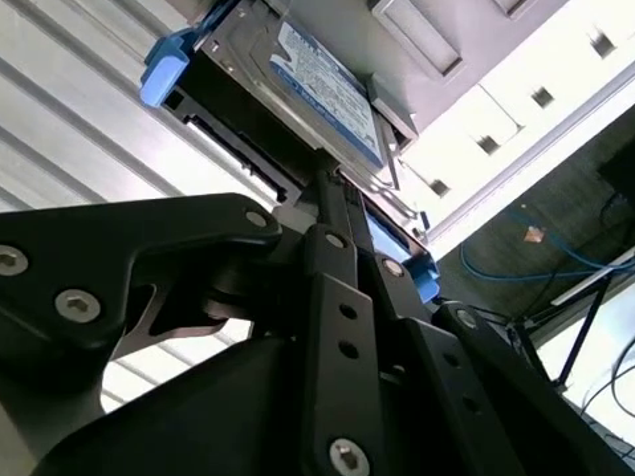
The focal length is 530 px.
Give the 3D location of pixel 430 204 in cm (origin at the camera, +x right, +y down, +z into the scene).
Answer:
(7.4, -2.2, 34.9)

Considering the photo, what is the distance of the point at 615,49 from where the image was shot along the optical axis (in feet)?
0.979

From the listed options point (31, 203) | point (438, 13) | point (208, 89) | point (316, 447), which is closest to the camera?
point (316, 447)

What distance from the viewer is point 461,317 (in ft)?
0.378

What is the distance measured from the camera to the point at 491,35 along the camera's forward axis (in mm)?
285

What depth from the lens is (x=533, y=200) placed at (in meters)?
1.285

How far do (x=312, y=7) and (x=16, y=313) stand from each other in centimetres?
25.2

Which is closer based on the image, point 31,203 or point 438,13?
point 438,13

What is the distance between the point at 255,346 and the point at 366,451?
0.086 ft

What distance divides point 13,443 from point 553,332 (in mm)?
1415

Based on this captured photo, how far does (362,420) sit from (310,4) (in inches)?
9.98

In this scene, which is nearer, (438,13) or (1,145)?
(438,13)

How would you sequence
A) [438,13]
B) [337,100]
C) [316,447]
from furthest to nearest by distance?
[438,13] > [337,100] > [316,447]

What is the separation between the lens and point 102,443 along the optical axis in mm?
59

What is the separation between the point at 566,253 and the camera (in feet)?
4.462

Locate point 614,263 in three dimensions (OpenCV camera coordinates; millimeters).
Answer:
(596, 51, 1077)

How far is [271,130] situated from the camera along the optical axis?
16.0cm

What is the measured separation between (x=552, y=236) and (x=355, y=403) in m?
1.388

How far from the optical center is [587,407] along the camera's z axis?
1.478 metres

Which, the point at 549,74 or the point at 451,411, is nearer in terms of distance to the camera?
the point at 451,411

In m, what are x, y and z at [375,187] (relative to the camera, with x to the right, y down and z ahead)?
(0.020, -0.017, 0.179)

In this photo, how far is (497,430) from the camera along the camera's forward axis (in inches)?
3.18

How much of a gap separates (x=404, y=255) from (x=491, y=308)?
4.489 feet
